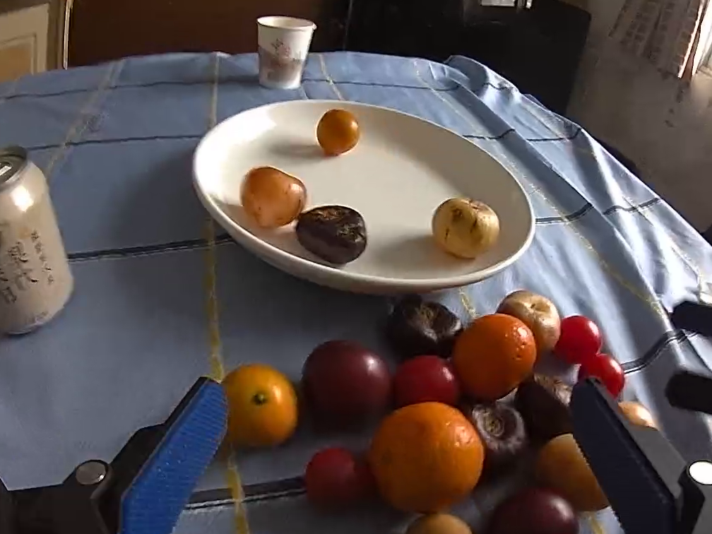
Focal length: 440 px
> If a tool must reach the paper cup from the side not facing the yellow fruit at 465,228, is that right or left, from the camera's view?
left
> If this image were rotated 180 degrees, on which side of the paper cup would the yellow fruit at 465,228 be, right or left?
left
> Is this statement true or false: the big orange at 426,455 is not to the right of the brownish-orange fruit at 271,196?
false
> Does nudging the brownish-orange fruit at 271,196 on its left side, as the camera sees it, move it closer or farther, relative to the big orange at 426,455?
closer
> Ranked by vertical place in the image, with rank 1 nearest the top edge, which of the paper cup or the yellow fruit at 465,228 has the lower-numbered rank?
the paper cup
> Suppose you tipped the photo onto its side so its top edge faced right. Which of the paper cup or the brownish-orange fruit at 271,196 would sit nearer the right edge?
the paper cup
